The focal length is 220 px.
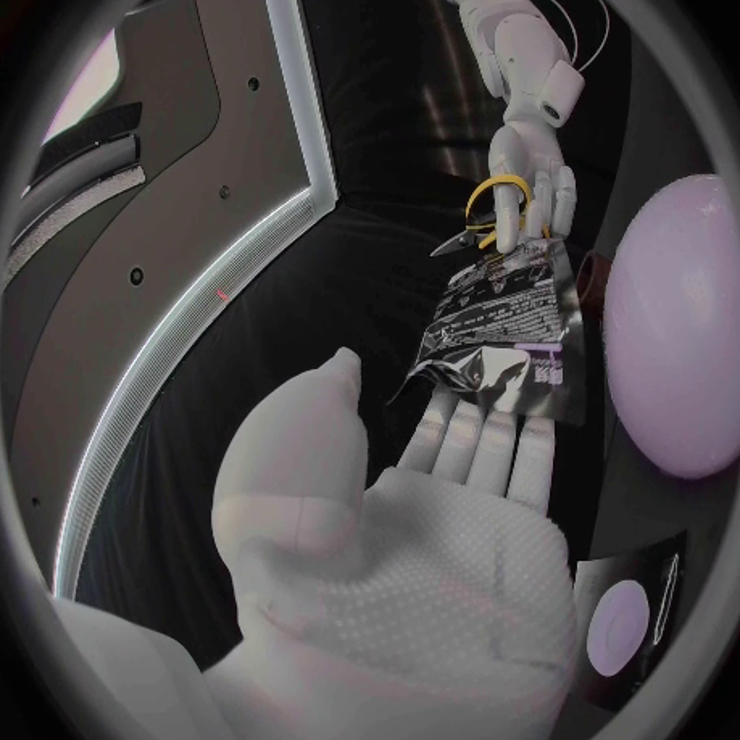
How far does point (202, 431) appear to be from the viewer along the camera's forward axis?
2.458ft

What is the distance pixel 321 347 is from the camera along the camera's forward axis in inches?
33.29

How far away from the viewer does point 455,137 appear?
2.878ft

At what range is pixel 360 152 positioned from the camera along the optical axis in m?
1.204

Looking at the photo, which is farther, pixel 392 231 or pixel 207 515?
pixel 392 231

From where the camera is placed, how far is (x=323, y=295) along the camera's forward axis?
1.014 metres

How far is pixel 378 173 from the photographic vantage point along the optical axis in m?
1.258

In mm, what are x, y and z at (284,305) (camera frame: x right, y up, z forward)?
(-433, 260, 1040)

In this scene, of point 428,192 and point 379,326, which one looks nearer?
point 379,326

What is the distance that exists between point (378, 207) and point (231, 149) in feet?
3.306

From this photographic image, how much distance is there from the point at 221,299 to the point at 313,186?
884 mm

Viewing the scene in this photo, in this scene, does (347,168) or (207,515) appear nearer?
(207,515)

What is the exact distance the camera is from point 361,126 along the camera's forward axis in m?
1.070

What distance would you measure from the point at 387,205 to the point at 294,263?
29.07 inches

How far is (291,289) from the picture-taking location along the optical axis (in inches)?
43.33

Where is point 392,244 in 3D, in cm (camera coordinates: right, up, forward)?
(12.3, 56.4, 113.8)

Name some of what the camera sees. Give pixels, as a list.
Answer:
- packet (505, 318)

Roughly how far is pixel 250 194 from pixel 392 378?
47.79 inches
